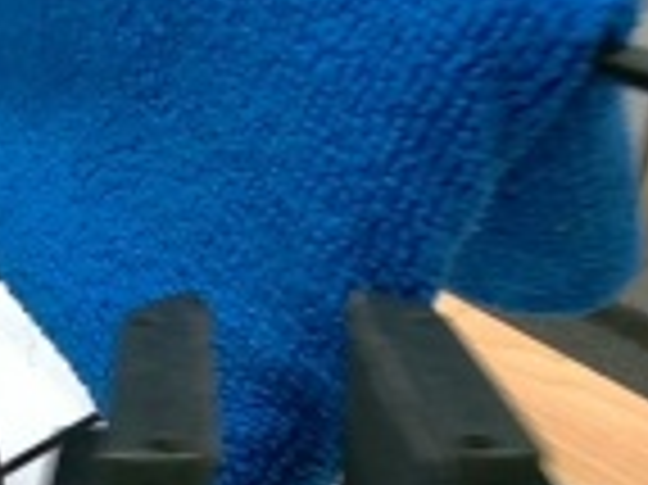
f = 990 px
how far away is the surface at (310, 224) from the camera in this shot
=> 11.9 cm
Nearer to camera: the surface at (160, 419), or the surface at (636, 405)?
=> the surface at (160, 419)
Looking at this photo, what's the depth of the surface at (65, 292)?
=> 15.7 cm
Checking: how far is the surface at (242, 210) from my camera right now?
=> 13.0 cm
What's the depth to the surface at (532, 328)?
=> 148.7 cm
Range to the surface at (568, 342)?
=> 146.3 cm
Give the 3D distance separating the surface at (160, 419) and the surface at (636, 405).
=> 44.2 cm
